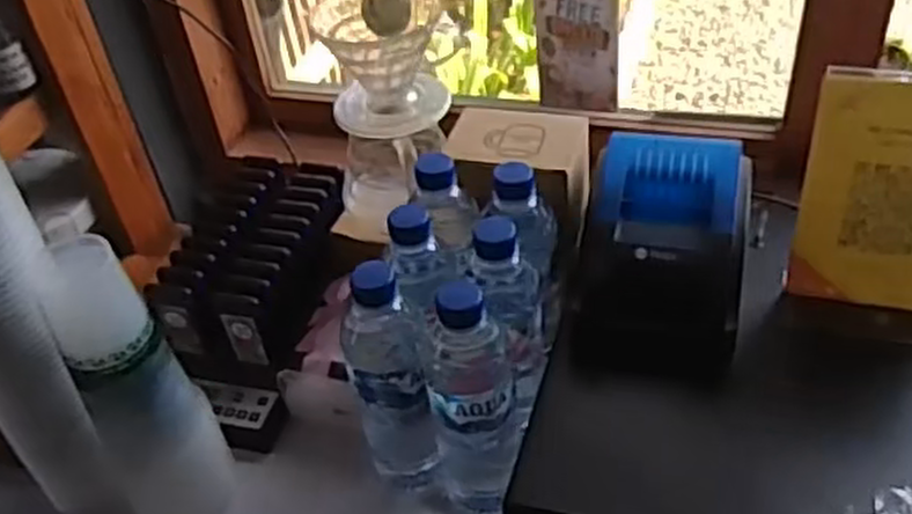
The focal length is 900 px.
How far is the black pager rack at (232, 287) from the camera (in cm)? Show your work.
Endpoints: (307, 164), (232, 448)
Physical size ≈ 28.1 cm
Size in pixels = √((307 - 232)² + (448 - 164)²) = 294 px
Distance = focal length · physical size / size in pixels = 900 · 28.1 / 294 = 86.0 cm
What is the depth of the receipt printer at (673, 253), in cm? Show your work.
Endpoints: (664, 135), (664, 371)
Physical size ≈ 19.1 cm
Size in pixels = 371 - 135 = 236 px
Distance = focal length · physical size / size in pixels = 900 · 19.1 / 236 = 72.8 cm
